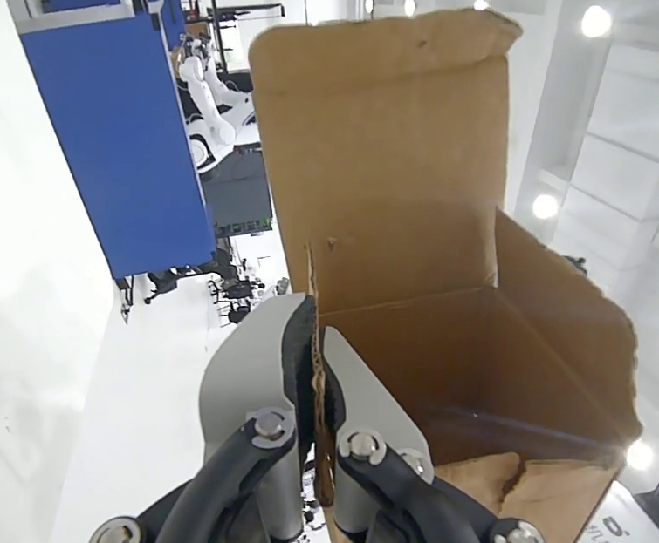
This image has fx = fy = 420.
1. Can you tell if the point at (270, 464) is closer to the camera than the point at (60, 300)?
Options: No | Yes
Yes
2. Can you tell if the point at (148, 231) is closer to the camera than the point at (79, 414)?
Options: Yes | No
No
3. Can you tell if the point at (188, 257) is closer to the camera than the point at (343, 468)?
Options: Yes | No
No
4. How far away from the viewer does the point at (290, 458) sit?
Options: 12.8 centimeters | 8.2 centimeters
8.2 centimeters
